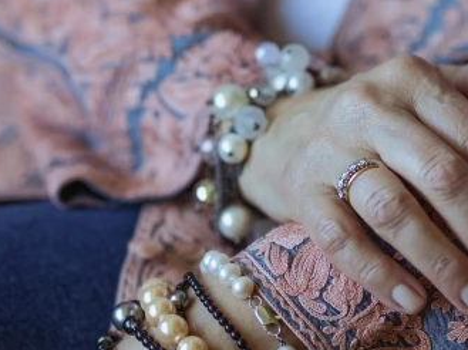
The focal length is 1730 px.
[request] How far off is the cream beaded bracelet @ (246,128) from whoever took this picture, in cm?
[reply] 58.0 centimetres.
